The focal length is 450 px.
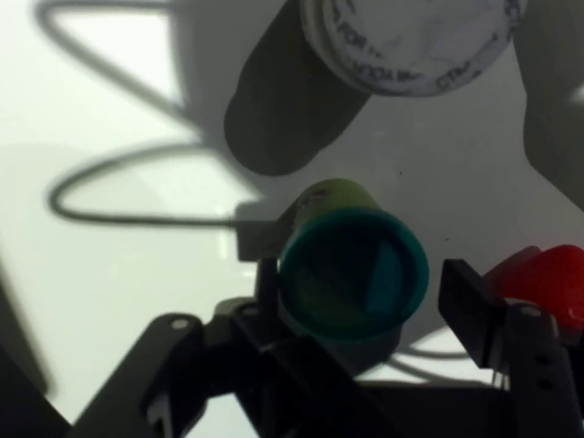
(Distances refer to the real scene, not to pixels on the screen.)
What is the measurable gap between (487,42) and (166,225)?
0.15 metres

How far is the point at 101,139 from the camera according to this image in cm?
18.3

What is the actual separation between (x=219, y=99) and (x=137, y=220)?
66 mm

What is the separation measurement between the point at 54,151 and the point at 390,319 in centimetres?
15.1

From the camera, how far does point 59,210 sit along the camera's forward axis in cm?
19.6

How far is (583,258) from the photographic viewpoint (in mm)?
194

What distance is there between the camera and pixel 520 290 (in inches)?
7.79

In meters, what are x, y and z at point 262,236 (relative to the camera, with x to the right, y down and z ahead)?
(-0.014, 0.008, 0.204)

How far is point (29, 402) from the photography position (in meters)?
0.24

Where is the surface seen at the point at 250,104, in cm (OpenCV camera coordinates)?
(-1.7, -4.6, 17.9)

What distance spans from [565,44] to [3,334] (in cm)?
28.6

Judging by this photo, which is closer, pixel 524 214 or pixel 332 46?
pixel 332 46

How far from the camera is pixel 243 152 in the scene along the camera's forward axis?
187 millimetres

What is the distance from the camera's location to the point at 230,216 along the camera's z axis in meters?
0.20

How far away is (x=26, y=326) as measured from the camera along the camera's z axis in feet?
0.73

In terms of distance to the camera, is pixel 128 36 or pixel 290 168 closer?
pixel 128 36

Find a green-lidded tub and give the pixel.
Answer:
(354, 274)
